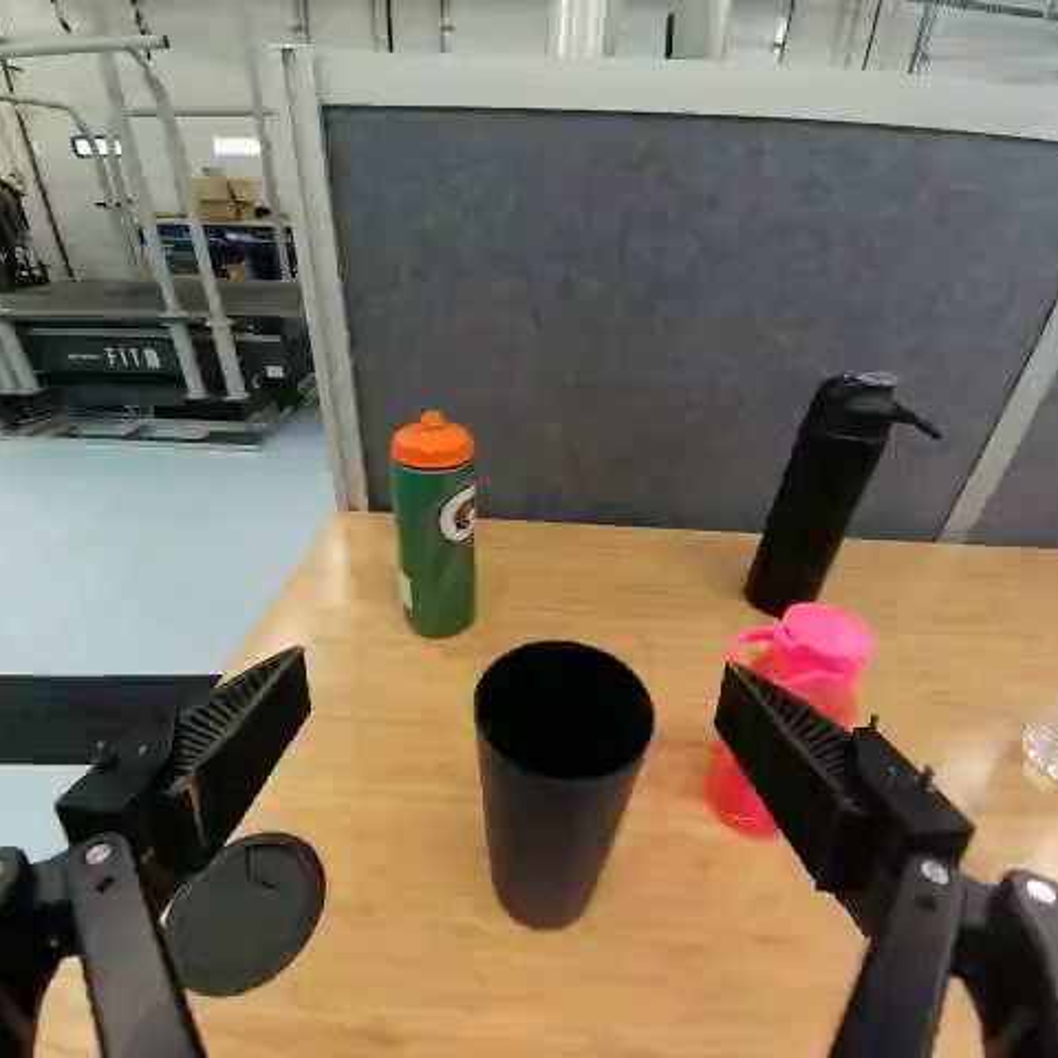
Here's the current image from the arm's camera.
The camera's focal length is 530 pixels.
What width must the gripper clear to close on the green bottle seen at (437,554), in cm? 7.1 centimetres
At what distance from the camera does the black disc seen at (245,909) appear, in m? 0.322 metres
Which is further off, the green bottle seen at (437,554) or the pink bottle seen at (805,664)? the green bottle
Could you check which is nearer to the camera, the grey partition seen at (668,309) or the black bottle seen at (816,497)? the black bottle
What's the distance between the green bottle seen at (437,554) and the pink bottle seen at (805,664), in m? 0.301 metres
